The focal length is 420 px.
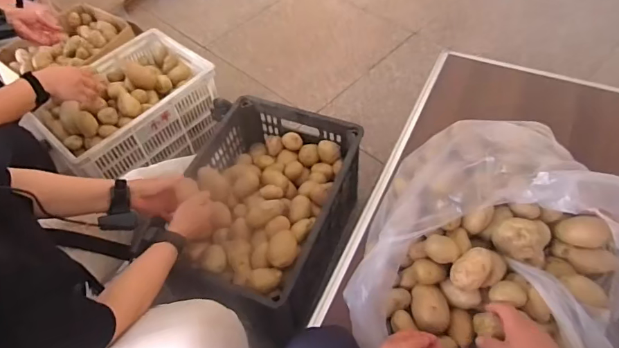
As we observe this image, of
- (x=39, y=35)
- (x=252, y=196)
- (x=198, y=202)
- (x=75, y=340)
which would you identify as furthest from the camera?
(x=39, y=35)

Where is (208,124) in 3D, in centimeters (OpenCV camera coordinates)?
(-31.6, -15.5, 130.3)

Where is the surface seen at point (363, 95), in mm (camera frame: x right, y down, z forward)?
(187, -277, 1498)

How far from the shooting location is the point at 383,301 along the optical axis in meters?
0.678

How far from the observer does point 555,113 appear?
103.7 centimetres

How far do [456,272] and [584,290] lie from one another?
0.689 feet

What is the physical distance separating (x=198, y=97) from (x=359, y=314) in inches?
33.55

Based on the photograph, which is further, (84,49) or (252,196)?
(84,49)

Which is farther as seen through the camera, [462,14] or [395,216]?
[462,14]

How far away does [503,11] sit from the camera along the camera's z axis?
185.1cm

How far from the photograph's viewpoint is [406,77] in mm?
1552

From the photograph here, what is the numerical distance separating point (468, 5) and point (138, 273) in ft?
5.608

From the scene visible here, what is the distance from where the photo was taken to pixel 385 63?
5.138 ft

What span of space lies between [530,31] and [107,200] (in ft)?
5.768

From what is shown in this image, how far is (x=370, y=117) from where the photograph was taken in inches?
56.22

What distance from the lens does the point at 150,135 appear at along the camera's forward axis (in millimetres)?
1178

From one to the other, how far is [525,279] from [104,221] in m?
0.766

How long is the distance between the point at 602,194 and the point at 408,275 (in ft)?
1.093

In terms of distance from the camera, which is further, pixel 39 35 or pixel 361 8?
pixel 361 8

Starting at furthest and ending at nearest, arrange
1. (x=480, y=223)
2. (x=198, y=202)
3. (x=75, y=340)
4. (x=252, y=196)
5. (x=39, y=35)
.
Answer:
(x=39, y=35), (x=252, y=196), (x=198, y=202), (x=480, y=223), (x=75, y=340)

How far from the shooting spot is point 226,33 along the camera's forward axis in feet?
5.749

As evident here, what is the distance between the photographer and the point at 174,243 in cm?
76.7

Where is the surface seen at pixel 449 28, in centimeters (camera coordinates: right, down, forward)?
(54.6, -57.3, 169.1)
